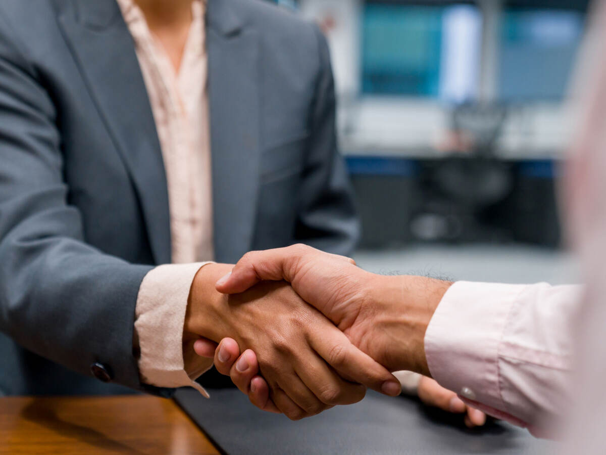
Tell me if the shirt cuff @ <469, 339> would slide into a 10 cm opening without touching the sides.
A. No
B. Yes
B. Yes
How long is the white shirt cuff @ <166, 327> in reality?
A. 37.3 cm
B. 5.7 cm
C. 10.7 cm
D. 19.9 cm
C. 10.7 cm
